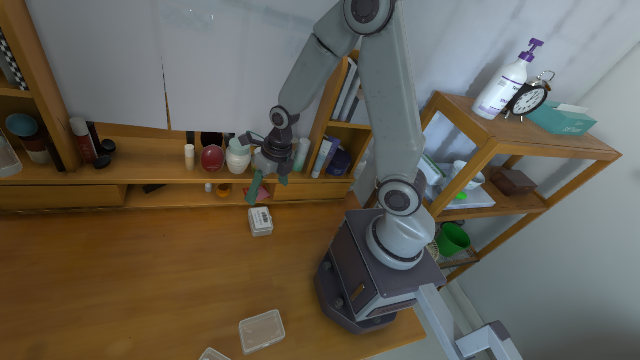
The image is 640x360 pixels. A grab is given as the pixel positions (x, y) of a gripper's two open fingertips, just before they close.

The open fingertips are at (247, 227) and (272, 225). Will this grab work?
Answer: Yes

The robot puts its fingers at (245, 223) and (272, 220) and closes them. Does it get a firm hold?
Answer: Yes

